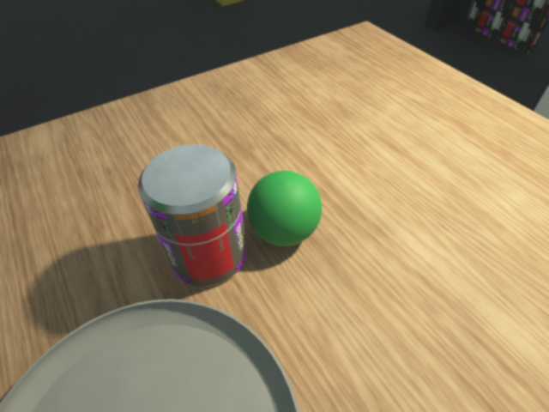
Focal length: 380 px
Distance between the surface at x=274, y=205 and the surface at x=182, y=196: 3.4 in
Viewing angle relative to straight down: 41 deg
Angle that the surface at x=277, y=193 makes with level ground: 22 deg
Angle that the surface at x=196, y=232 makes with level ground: 90 deg
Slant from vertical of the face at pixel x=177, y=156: 90 deg
